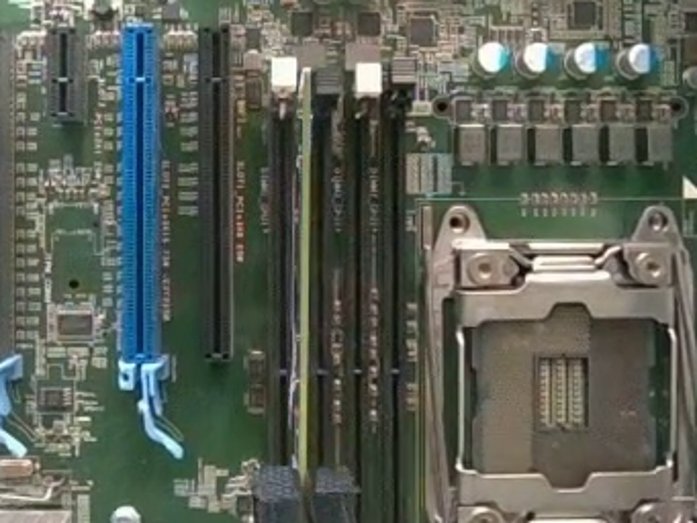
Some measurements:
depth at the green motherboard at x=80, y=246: 21.8 cm.
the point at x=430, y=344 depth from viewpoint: 22.5 cm.
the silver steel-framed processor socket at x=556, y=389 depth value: 23.4 cm.
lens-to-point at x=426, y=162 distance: 22.8 cm.
